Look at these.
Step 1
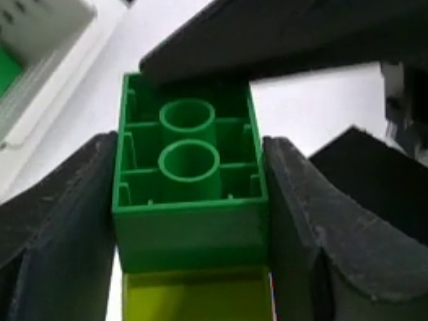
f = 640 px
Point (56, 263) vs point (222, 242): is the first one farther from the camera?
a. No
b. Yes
a
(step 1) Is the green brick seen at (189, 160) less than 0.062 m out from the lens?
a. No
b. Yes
a
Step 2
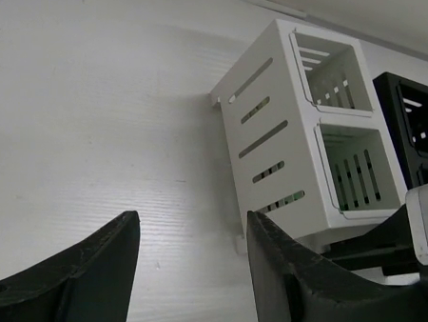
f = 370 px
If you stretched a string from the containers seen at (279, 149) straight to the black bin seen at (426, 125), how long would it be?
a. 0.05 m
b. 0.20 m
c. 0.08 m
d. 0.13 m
b
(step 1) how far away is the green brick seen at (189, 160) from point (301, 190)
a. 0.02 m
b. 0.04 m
b
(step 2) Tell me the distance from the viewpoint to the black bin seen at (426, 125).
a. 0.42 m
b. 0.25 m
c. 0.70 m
a
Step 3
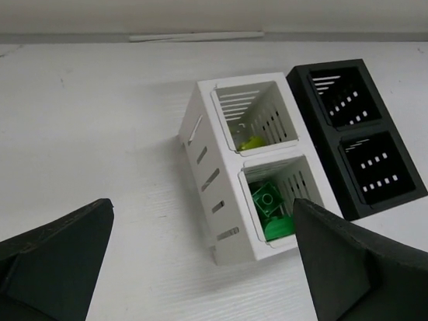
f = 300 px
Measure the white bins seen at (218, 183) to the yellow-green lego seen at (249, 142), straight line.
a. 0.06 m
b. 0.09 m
b
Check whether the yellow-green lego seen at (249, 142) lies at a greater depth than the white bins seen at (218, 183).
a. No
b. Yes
b
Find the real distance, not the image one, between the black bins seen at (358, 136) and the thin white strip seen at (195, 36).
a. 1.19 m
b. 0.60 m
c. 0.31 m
c
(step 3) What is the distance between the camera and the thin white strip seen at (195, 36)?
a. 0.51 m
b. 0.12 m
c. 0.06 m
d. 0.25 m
a
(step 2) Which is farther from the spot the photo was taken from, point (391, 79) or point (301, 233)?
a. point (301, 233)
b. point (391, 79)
b
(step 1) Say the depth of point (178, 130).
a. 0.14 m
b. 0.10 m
a
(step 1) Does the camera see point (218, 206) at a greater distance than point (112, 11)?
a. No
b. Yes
a
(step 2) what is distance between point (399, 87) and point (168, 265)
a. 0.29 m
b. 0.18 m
a
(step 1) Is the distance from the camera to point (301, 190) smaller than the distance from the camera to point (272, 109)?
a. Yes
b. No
a
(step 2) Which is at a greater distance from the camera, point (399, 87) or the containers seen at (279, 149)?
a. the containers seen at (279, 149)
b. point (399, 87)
b
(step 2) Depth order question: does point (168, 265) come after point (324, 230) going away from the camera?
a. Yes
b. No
a
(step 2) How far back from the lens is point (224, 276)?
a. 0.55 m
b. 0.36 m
b
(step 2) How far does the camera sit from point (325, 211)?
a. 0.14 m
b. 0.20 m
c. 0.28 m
c
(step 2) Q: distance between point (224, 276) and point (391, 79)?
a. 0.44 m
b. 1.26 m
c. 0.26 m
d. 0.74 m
c
